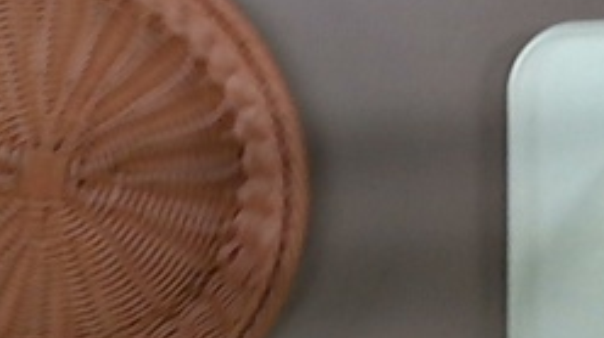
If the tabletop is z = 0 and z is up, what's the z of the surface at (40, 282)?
about 1.7 cm

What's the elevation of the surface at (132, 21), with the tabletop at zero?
about 1.7 cm

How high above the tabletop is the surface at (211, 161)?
about 1.8 cm

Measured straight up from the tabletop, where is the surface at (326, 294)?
about 0.0 cm

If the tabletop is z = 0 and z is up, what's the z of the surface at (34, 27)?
about 1.6 cm

